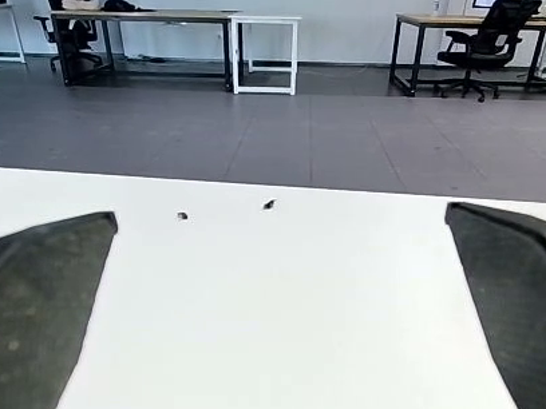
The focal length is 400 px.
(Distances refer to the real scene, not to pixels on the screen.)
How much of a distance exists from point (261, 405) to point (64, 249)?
0.21 m

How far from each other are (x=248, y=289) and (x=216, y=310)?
0.120ft

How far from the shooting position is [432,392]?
10.22 inches

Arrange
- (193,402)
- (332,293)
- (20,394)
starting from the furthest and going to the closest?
(332,293), (193,402), (20,394)

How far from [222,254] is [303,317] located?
0.10 m

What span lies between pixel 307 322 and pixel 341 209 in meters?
0.19

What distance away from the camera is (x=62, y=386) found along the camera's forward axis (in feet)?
0.23

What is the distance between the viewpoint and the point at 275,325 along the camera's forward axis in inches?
11.96

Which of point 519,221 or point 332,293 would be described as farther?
point 332,293

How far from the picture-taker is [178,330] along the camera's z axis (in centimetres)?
29.3

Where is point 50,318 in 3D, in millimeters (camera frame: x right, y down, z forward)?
(-38, 19, 67)

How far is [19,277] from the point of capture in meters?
0.06

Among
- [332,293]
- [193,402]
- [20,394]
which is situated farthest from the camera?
[332,293]

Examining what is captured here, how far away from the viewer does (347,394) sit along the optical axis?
0.832ft

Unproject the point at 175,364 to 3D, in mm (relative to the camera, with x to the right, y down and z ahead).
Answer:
(-64, 106, 266)

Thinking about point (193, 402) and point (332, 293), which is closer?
point (193, 402)

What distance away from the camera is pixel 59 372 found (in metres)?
0.07

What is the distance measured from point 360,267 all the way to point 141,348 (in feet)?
0.66

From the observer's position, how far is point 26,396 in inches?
2.34

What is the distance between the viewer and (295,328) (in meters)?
0.30

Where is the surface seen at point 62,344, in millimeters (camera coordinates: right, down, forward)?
(-37, 24, 69)

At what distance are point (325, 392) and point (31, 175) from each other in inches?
18.85

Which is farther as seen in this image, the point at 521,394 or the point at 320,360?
the point at 320,360
